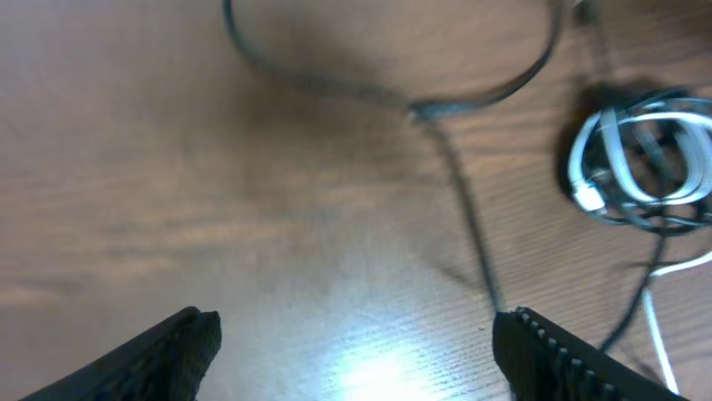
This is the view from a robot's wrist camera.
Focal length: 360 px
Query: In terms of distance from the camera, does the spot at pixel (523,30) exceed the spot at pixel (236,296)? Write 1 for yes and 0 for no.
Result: 1
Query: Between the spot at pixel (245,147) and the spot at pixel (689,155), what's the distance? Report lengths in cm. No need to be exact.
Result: 31 cm
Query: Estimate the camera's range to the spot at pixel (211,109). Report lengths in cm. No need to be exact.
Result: 25 cm
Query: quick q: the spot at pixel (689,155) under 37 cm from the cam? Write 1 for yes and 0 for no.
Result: 1
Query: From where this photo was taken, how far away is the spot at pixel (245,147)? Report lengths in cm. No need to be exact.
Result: 25 cm
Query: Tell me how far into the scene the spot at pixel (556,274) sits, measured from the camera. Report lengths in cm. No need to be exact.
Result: 26 cm
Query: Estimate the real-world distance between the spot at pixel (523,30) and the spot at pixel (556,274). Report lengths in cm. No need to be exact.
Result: 18 cm
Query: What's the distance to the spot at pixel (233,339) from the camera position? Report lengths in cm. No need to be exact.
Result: 23 cm
